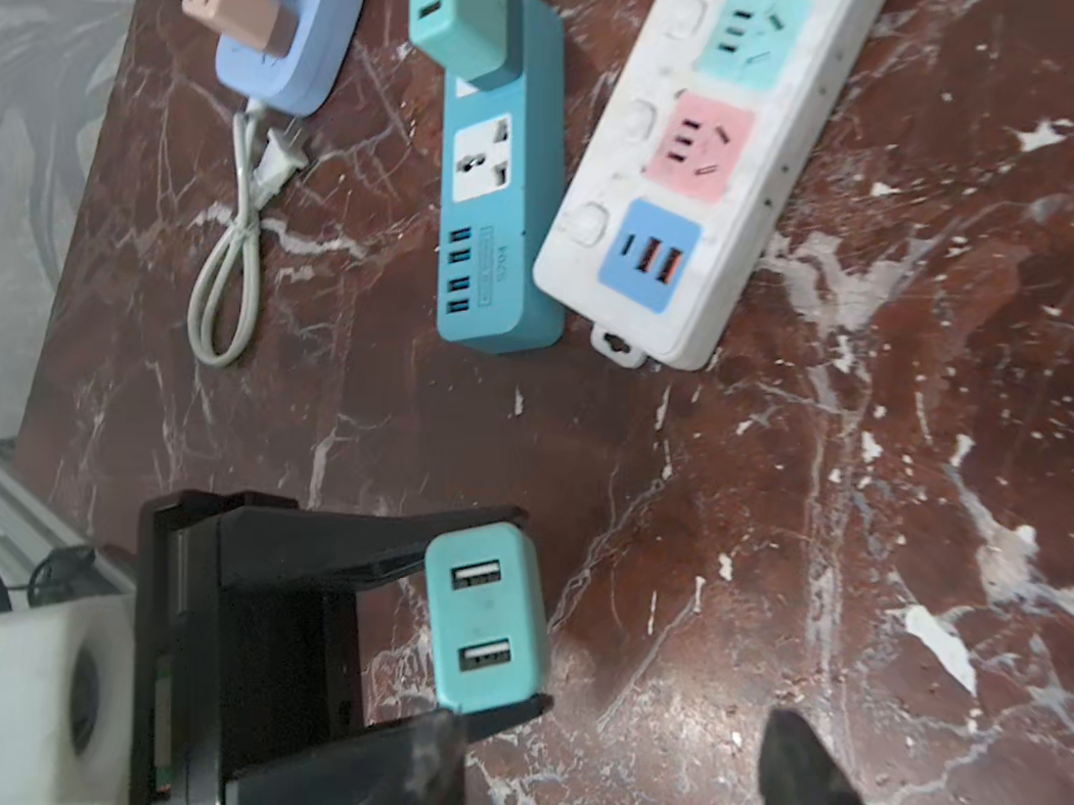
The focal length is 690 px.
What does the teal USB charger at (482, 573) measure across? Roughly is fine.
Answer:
3cm
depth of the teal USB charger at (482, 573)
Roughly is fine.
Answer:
18cm
